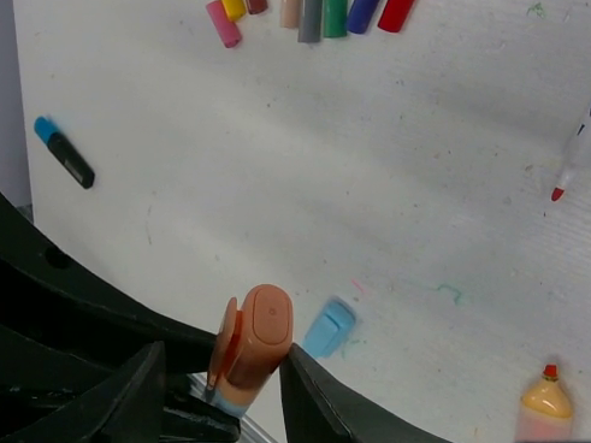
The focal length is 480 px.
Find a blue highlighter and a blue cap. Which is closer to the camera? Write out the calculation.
Blue highlighter: at (332, 325), depth ≈ 32.4 cm
Blue cap: at (46, 129), depth ≈ 54.2 cm
Comparison: 32.4 < 54.2
Answer: blue highlighter
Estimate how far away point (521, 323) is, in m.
0.251
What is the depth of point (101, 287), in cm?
15.7
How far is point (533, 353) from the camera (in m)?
0.251
